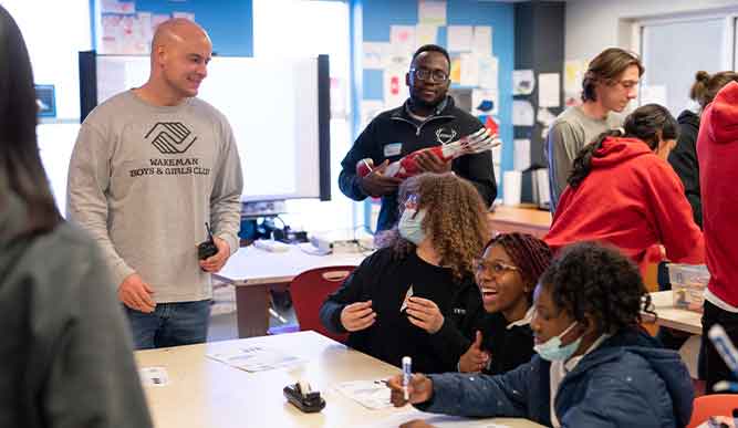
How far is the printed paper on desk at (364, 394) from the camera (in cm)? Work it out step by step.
Endpoints: (338, 391), (389, 388)
True size ~ 12.4 cm
Size in the image = sqrt((389 - 338)**2 + (391 - 388)**2) = 51 px
Focal length ~ 950 px
Distance = focal length * true size / size in the image = 950 * 12.4 / 51 = 231.0 cm
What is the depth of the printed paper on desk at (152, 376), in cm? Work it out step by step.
Endpoints: (140, 376), (168, 376)
True size ~ 7.3 cm
Size in the image = 168 - 140 = 28 px
Distance = focal length * true size / size in the image = 950 * 7.3 / 28 = 247.7 cm
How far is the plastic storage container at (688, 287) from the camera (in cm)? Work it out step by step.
Endpoints: (688, 264), (688, 310)
True size ~ 16.3 cm
Size in the image = 310 - 264 = 46 px
Distance = focal length * true size / size in the image = 950 * 16.3 / 46 = 336.6 cm
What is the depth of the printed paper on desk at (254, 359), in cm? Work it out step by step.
Endpoints: (208, 355), (301, 361)
True size ~ 26.3 cm
Size in the image = sqrt((301 - 208)**2 + (361 - 355)**2) = 93 px
Distance = focal length * true size / size in the image = 950 * 26.3 / 93 = 268.7 cm
